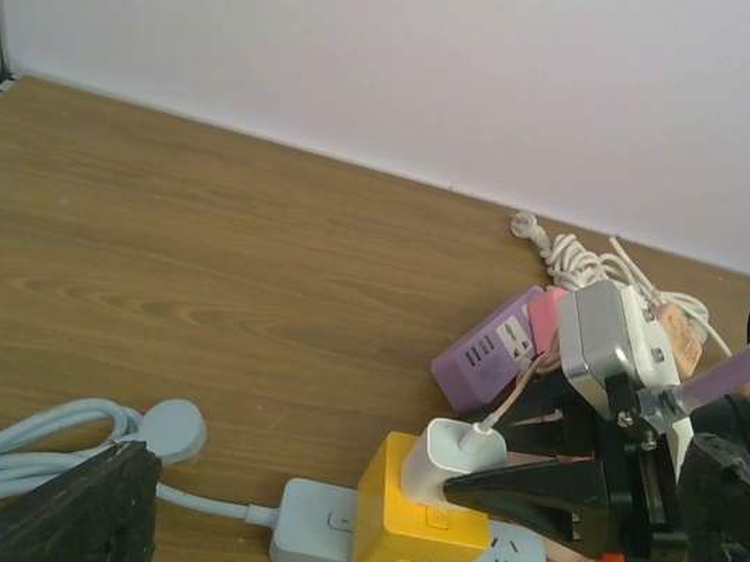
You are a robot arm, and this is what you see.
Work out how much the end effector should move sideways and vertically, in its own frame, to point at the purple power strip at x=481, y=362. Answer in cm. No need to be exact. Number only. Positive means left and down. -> -5, 18
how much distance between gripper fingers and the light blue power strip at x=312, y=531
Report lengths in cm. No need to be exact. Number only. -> 25
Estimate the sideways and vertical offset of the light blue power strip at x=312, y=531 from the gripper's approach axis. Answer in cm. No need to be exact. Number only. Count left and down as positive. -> 6, 20
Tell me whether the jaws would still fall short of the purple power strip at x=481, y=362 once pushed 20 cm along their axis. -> Yes.
